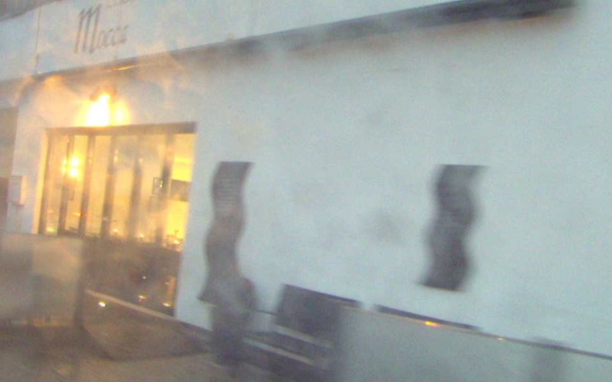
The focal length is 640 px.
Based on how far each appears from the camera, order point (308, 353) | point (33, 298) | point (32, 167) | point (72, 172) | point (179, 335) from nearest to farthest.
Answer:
point (308, 353), point (33, 298), point (179, 335), point (72, 172), point (32, 167)

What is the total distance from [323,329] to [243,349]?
1032 millimetres

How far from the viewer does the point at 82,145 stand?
40.4 feet

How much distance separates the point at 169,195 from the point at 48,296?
229 cm

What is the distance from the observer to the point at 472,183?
5.27m

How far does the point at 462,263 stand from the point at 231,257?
2.73 m

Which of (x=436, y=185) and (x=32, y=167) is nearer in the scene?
(x=436, y=185)

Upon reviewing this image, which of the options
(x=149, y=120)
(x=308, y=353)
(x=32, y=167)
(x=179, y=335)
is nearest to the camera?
(x=308, y=353)

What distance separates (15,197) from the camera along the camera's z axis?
11.6 meters

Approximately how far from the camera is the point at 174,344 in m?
7.42

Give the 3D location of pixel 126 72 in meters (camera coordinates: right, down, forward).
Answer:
(-2.51, -1.58, 9.26)

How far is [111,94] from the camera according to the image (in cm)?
940

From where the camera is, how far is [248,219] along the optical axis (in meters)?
7.08

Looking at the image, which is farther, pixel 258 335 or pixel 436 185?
pixel 258 335

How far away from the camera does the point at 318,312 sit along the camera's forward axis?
20.2 ft

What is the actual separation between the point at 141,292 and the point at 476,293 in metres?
5.14

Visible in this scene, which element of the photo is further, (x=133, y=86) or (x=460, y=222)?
(x=133, y=86)

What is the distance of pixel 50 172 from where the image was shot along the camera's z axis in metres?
11.0

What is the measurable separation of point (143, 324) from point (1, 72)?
24.3 ft

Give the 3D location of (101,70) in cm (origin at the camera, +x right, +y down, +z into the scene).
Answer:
(-297, -167, 960)

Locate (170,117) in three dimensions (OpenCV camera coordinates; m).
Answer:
(-1.72, -0.90, 8.40)

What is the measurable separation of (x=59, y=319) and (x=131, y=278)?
2.23m

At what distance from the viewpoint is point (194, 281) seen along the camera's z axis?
768 centimetres
